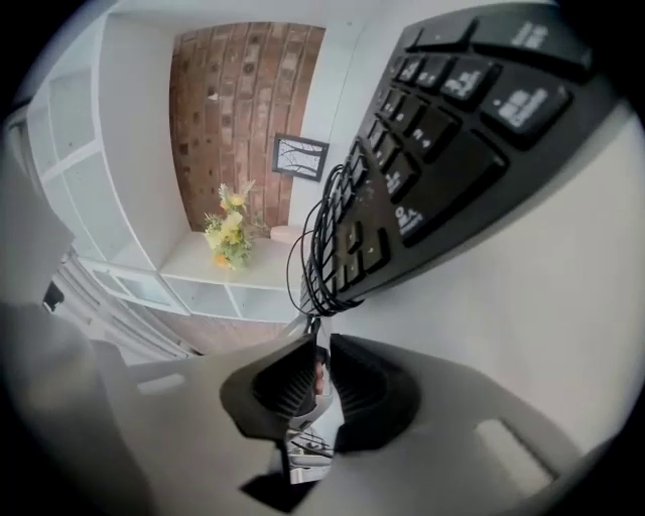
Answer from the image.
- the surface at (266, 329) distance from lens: 55.9 inches
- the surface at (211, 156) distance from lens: 15.5 inches
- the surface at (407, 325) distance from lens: 3.9 inches
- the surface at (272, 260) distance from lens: 19.3 inches
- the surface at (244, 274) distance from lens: 16.7 inches
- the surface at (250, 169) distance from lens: 17.9 inches
